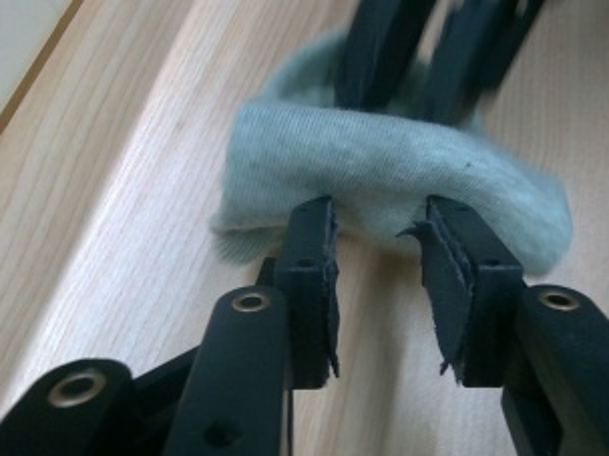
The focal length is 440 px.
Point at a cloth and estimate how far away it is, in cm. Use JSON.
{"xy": [312, 149], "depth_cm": 8.5}
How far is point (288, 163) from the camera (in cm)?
8.6
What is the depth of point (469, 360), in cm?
7.8
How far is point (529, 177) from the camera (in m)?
0.087
